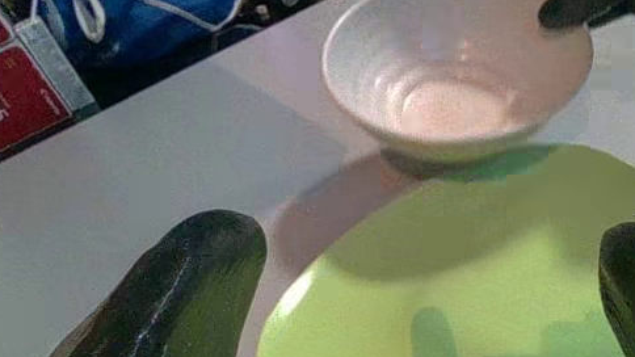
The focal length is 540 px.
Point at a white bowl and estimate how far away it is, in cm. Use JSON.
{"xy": [446, 64], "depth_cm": 39.7}
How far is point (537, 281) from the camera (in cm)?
26.4
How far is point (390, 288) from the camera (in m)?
0.282
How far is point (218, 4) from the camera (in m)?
0.814
